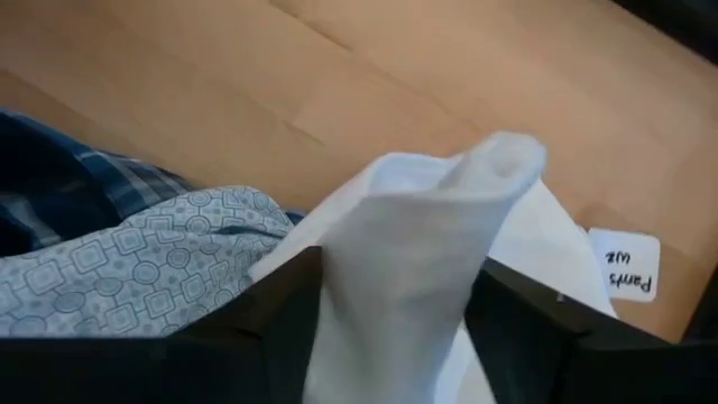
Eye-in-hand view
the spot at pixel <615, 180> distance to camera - 186 millimetres
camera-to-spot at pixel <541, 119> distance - 183 millimetres
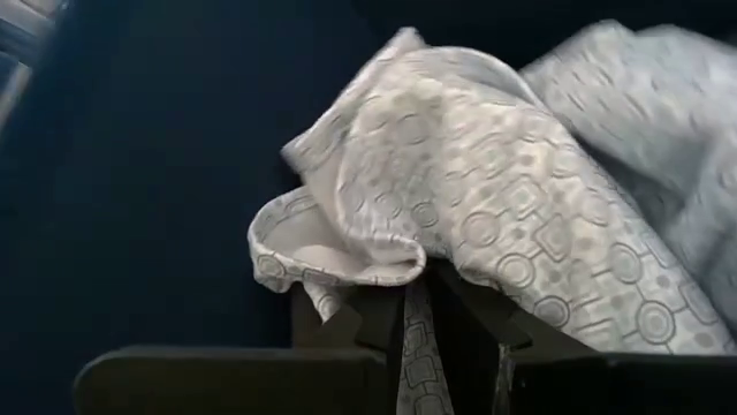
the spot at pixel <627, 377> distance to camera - 34 millimetres
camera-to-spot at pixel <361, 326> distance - 66 millimetres
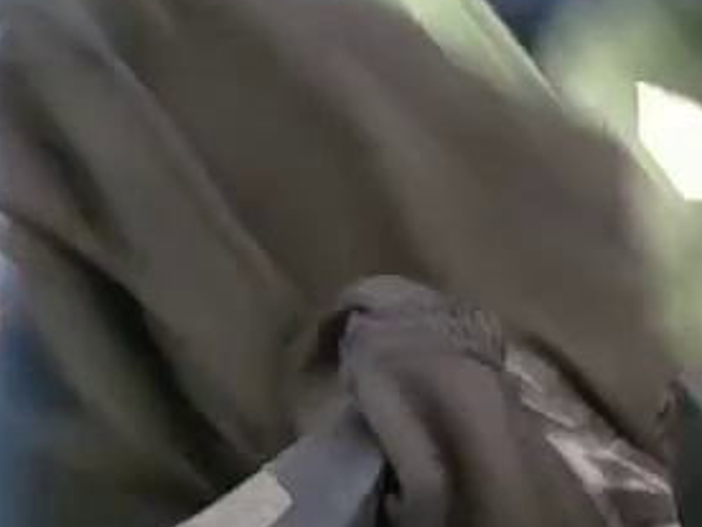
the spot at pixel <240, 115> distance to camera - 173 millimetres
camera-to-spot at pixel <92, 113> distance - 169 millimetres
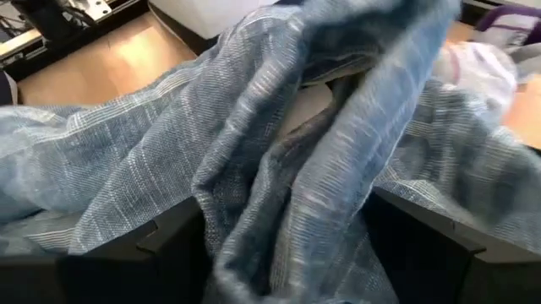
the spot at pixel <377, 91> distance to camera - 86 millimetres
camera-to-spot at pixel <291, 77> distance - 89 millimetres
